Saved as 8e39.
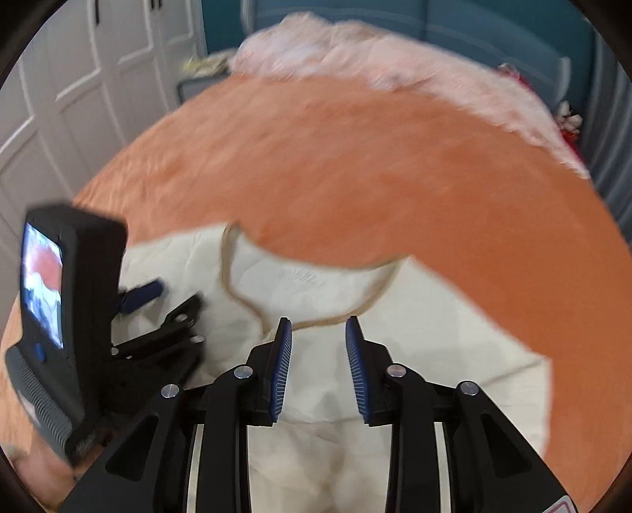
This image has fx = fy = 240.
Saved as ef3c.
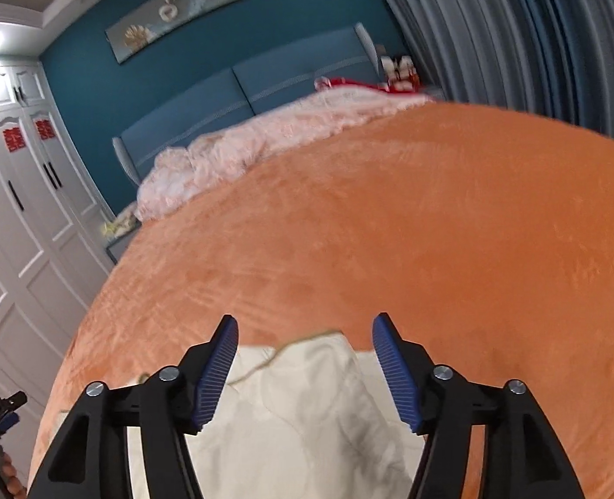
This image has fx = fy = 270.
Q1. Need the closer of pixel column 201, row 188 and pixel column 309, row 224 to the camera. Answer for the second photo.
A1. pixel column 309, row 224

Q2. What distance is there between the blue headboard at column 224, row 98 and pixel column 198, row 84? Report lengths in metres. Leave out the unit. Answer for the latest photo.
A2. 0.231

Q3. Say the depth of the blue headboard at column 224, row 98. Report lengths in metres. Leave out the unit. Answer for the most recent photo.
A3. 1.534

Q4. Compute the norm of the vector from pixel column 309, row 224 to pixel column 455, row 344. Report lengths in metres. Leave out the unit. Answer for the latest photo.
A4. 0.386

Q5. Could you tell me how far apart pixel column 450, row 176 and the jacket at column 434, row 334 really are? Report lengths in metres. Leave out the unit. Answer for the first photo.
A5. 0.298

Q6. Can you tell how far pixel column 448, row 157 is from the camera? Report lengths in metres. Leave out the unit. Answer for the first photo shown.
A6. 0.387

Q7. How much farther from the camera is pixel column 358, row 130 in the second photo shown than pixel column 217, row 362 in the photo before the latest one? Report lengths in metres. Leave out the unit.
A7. 0.956

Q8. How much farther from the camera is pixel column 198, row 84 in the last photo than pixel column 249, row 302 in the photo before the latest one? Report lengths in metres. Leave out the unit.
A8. 1.287

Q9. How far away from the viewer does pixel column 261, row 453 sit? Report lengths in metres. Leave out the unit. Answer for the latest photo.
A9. 0.188

